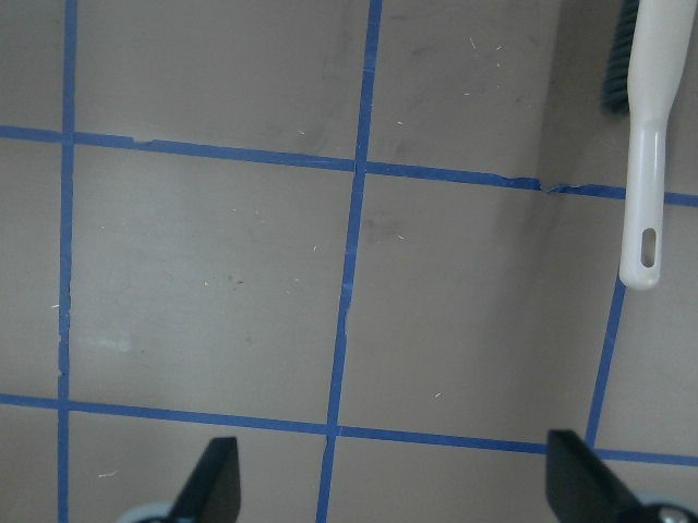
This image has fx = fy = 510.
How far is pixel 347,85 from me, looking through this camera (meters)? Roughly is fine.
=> 0.41
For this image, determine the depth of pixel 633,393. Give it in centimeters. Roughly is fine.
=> 46
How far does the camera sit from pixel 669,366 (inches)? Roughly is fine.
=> 18
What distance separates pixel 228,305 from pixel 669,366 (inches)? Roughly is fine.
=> 16
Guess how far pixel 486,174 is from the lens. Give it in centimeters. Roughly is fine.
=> 42
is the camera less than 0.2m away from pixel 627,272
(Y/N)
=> N
